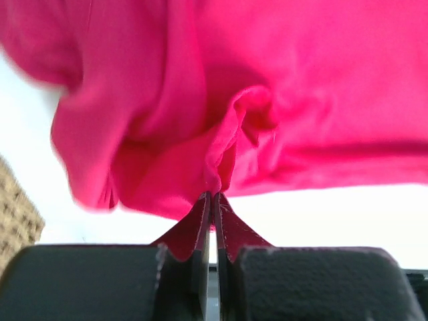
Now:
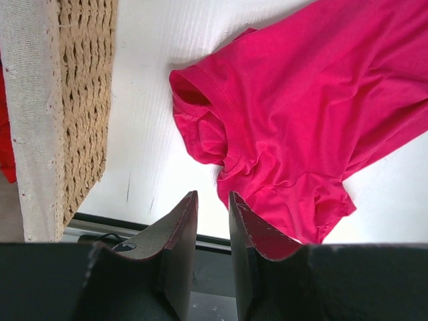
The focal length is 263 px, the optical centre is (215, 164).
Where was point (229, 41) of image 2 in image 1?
hidden
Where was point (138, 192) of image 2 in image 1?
[95, 236]
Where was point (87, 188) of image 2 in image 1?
hidden
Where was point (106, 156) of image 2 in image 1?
[39, 213]
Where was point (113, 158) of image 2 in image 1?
[48, 213]
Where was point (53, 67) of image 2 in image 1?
out of view
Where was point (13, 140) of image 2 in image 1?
out of view
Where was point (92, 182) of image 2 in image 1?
hidden
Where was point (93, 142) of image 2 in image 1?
out of view
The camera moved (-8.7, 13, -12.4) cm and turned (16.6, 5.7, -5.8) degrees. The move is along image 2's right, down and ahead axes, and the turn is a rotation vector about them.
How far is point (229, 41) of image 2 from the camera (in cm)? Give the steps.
In image 1: hidden, so can't triangulate
Estimated depth ≈ 30.9 cm
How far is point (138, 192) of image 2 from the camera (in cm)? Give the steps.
In image 1: (95, 236)
Lens distortion: small
Corrected for the turn = (95, 236) rotated by (-16.6, -5.7, 5.8) degrees = (30, 318)
Shift in y = 318 - 192 = 126 px
Pixels from centre = 318 - 164 = 154 px
Depth = (focal length × move down - pixels from centre × move ahead) / shift = (263 × 13 - 154 × (-12.4)) / 126 = (3419 - (-1909.6)) / 126 = 5328.6 / 126 = 42.3 cm
